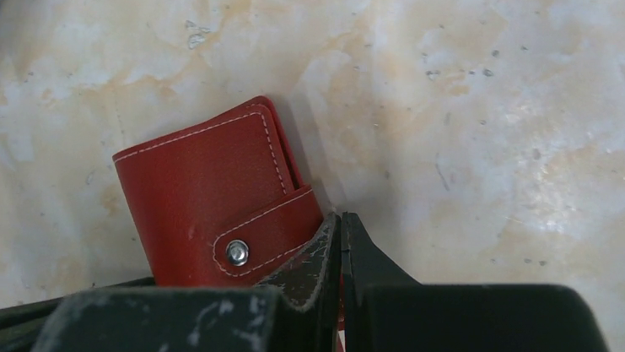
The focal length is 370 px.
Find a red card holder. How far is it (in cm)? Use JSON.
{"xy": [215, 189], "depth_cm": 13.8}
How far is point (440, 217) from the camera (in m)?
0.145
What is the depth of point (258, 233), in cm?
13.6
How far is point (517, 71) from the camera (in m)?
0.135
